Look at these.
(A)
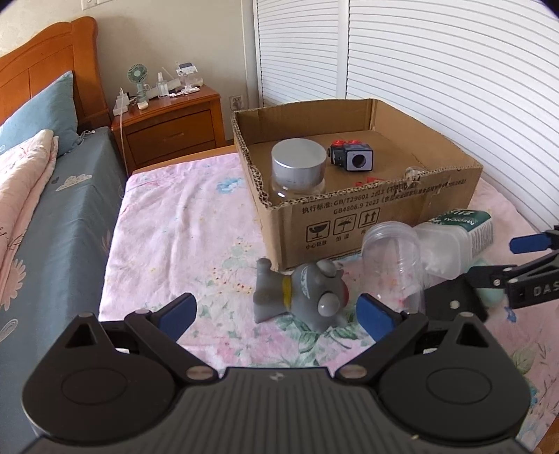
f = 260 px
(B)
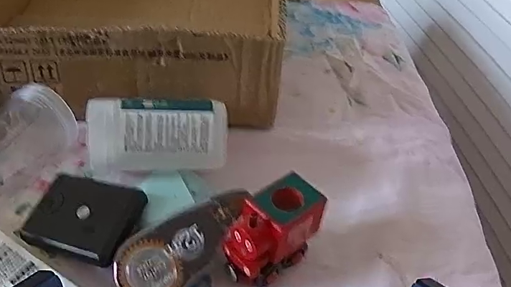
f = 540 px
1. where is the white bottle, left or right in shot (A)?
right
